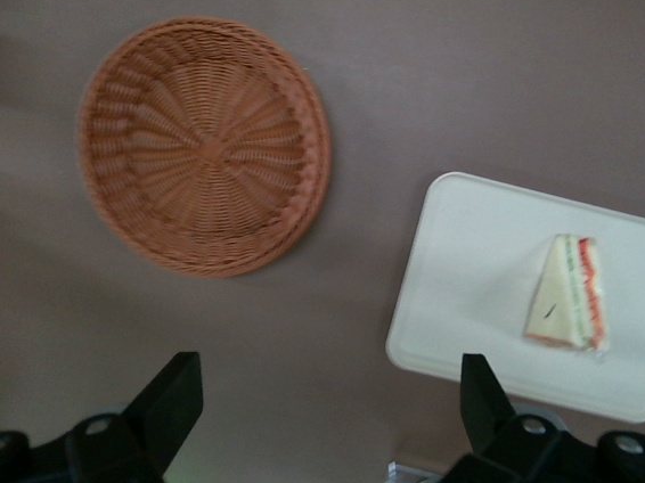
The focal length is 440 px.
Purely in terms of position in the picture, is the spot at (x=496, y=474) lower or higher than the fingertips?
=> lower
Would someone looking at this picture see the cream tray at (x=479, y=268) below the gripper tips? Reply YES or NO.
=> NO
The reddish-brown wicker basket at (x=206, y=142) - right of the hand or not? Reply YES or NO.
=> NO
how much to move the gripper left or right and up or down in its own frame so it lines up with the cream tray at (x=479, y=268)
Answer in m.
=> 0.157 metres right; 0.080 metres down
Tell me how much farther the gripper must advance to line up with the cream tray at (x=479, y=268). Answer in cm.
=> about 39.2 centimetres
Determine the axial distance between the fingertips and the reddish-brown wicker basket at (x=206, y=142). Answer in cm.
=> about 39.2 centimetres
